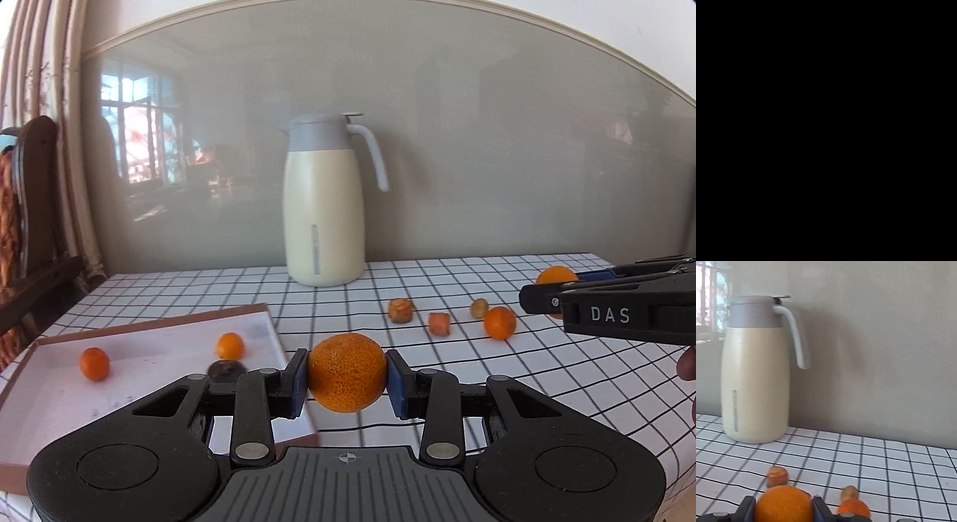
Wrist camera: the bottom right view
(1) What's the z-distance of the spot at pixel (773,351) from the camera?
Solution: 488 mm
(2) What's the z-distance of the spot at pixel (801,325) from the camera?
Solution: 481 mm
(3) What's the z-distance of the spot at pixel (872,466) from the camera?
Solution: 476 mm
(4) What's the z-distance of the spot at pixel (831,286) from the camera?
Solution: 563 mm
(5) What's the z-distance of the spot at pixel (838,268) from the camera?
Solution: 552 mm
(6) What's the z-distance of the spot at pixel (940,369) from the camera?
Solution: 568 mm
